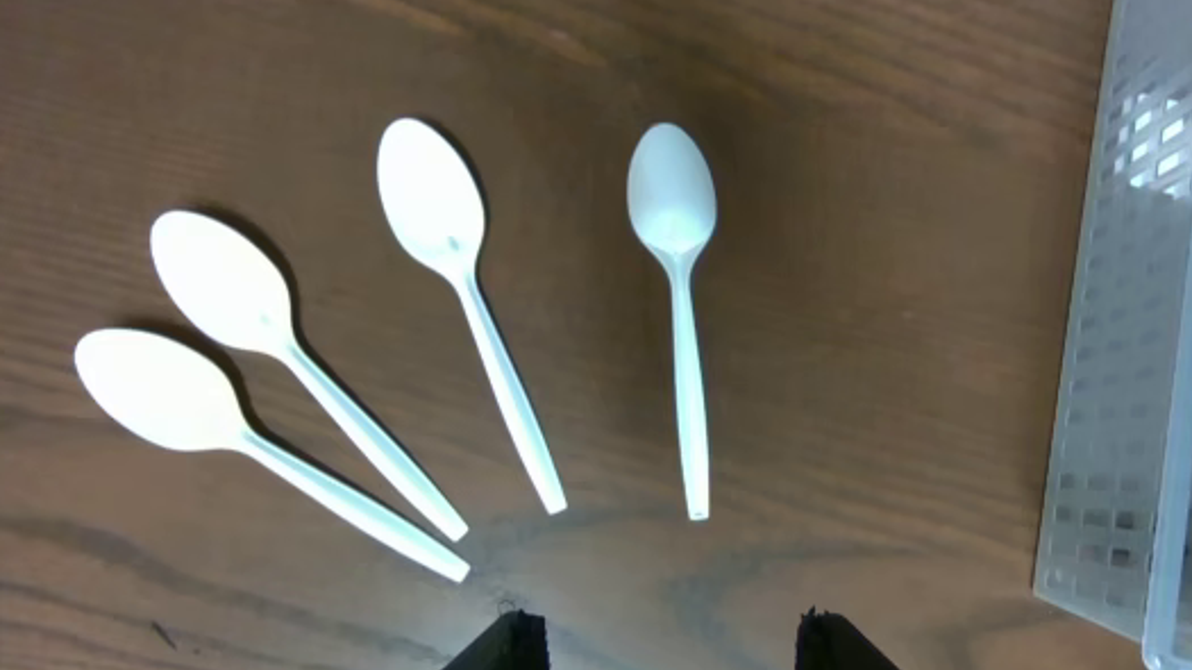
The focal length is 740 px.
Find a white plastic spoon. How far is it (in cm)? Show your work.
Position in the image: (221, 278)
Opposite edges: (158, 218), (466, 526)
Span in the image = sqrt((466 - 158)^2 + (526 - 218)^2) = 436 px
Real span: about 17.2 cm
Distance = focal length * real span / span in the image = 740 * 17.2 / 436 = 29.2 cm
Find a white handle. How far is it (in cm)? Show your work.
Position in the image: (348, 503)
Opposite edges: (244, 441), (464, 573)
Span in the image = sqrt((464 - 244)^2 + (573 - 441)^2) = 257 px
Real span: about 10.1 cm
Distance = focal length * real span / span in the image = 740 * 10.1 / 257 = 29.1 cm
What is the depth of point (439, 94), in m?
0.31
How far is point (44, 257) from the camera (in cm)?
29.3
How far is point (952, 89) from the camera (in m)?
0.33
